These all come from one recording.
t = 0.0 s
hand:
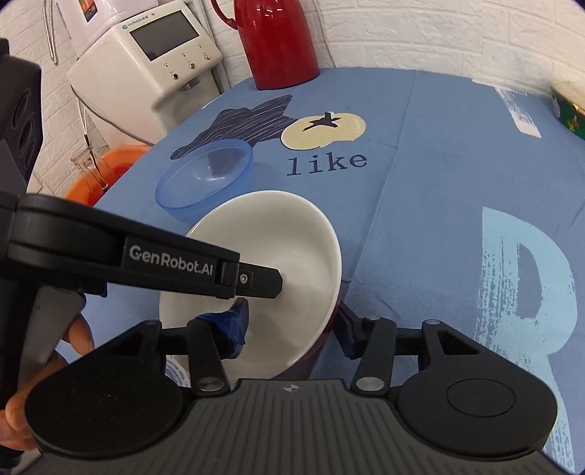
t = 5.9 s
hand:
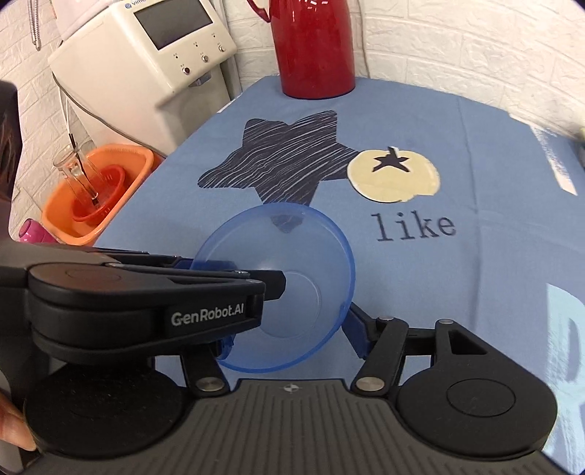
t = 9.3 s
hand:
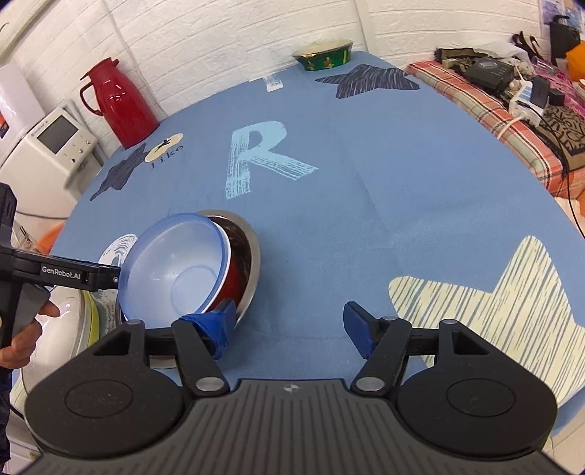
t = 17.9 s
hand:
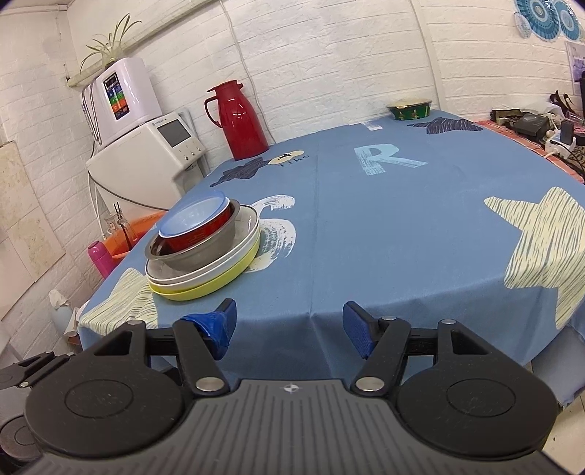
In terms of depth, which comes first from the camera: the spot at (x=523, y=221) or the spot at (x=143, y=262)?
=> The spot at (x=523, y=221).
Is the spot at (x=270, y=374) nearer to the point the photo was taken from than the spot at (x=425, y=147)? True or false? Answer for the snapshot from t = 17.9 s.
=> True.
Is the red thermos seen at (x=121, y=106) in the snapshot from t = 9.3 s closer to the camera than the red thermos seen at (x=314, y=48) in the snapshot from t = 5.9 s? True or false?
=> False.
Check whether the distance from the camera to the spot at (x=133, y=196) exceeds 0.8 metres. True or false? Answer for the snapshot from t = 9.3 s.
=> False.
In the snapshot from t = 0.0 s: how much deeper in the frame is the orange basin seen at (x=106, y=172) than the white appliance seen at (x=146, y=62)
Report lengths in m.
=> ~0.197 metres.
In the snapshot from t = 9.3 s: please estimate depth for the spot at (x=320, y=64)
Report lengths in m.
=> ~0.564 metres.
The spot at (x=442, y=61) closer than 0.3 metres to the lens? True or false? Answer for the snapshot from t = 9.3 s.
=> False.
